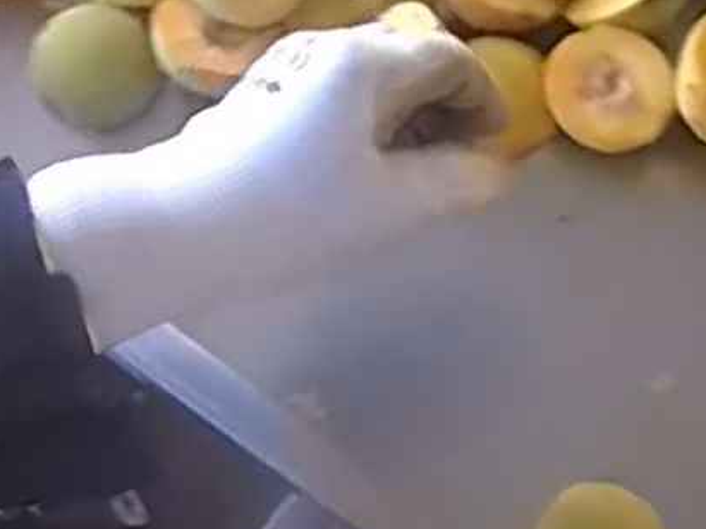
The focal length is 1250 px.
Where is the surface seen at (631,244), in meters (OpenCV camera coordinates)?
(0.138, -0.010, 0.615)

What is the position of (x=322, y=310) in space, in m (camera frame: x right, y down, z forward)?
(-0.016, 0.023, 0.635)

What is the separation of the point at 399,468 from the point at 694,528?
0.148 meters

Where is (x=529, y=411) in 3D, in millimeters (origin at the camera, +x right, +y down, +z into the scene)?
(89, 74, 622)

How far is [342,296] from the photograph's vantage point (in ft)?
2.082

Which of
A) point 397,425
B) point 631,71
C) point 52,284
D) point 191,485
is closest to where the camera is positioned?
point 52,284

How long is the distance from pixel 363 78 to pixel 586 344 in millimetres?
263

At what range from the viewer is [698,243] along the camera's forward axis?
60.3 cm

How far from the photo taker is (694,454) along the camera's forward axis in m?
0.601

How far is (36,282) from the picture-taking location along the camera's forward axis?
1.246ft

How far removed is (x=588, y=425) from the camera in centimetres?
61.6

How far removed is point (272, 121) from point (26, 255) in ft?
0.284

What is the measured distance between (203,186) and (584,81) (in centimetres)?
22.4

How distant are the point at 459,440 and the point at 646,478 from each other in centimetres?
9.5

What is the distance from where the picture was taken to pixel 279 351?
634mm

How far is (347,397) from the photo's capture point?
2.078 feet

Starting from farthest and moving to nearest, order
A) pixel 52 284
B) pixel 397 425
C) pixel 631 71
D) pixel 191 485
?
pixel 191 485, pixel 397 425, pixel 631 71, pixel 52 284

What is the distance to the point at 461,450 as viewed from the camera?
62.4 centimetres

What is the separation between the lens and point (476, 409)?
62.6 cm

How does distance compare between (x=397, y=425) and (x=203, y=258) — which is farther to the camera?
(x=397, y=425)

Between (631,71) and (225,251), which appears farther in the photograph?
(631,71)

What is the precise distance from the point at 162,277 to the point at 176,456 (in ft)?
1.705
